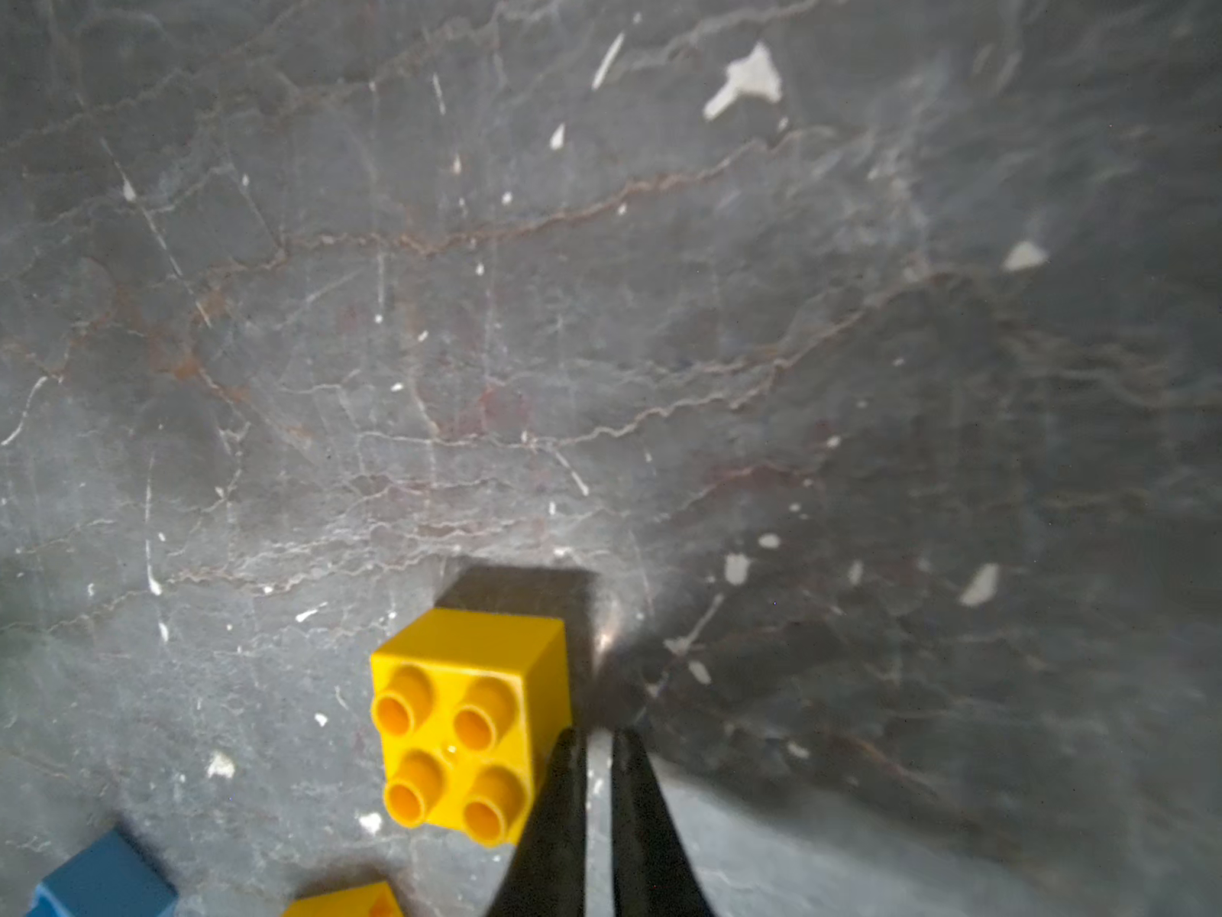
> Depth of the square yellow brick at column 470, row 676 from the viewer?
8.8 cm from the camera.
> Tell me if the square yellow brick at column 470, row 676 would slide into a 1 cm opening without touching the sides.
no
